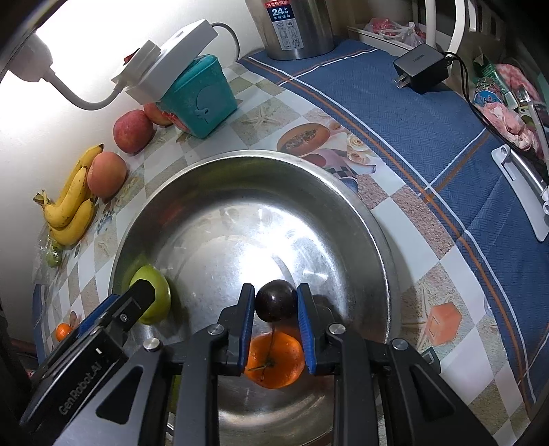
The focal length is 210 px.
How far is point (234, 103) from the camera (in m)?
0.226
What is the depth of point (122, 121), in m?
0.238
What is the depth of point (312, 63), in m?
0.236
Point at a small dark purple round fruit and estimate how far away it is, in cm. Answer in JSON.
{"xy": [275, 304], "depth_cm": 11.4}
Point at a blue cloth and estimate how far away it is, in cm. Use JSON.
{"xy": [412, 120], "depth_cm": 15.7}
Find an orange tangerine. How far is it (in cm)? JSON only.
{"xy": [275, 360], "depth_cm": 10.2}
